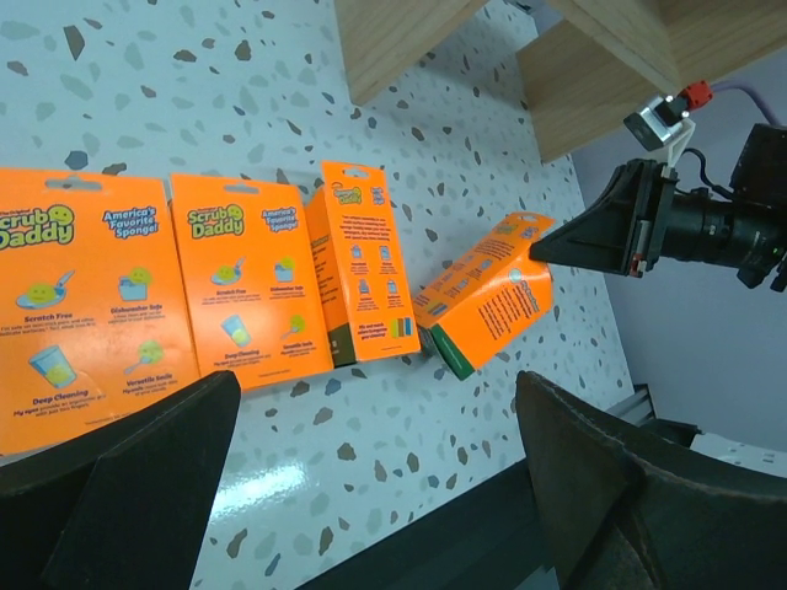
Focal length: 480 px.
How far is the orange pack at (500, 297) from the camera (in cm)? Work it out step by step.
True size ≈ 9.1 cm
Endpoints: (464, 256), (526, 327)
Apparent size = √((526 - 464)² + (327 - 256)²) = 94 px
Depth = focal length × true size / apparent size = 480 × 9.1 / 94 = 46.5 cm
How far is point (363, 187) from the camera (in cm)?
39.8
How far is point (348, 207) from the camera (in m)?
0.382
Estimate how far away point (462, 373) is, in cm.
43.5
